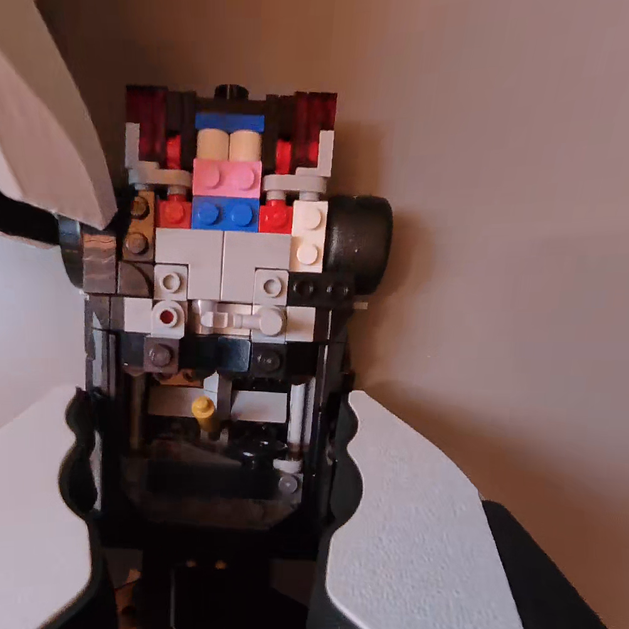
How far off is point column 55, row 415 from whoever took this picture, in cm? 9.9 cm or so.
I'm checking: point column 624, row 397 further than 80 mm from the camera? yes
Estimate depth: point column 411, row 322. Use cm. 15.7 cm.
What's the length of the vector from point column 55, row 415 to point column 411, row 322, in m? I get 0.102 m.
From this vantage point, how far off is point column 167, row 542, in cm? 11.6 cm or so.
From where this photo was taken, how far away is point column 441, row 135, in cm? Estimated at 15.9 cm.
